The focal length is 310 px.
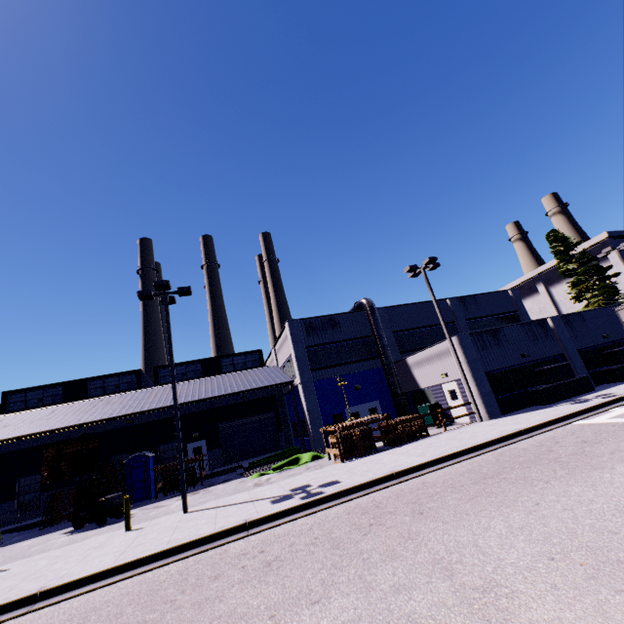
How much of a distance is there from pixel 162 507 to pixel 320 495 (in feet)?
36.1

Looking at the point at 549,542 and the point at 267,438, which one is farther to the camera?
the point at 267,438

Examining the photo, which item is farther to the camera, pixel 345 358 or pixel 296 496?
pixel 345 358

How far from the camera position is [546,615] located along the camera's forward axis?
3502 millimetres

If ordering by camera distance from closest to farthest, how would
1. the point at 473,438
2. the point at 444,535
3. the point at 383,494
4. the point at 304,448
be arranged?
the point at 444,535, the point at 383,494, the point at 473,438, the point at 304,448

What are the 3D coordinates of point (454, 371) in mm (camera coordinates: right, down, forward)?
(8963, 3763, 19578)

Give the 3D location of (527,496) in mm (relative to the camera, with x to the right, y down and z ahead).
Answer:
(4678, 4002, 6758)

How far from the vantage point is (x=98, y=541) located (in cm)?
1130

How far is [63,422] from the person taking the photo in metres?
20.9

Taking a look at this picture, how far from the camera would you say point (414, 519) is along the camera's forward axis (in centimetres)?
705

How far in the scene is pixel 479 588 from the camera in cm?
423

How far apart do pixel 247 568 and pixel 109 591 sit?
3534 mm

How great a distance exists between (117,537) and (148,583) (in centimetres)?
551

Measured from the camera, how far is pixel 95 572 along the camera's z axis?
7.91m

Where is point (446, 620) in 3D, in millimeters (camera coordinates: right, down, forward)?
(1631, 3755, 3797)

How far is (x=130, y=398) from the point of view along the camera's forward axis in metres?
25.1

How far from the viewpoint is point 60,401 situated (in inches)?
1110

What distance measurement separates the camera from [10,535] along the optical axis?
63.1 feet

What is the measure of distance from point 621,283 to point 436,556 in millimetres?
51706

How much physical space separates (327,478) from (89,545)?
8776mm

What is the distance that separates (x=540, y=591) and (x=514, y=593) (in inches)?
12.0

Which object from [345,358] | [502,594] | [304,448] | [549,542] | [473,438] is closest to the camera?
[502,594]

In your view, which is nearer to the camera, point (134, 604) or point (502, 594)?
point (502, 594)
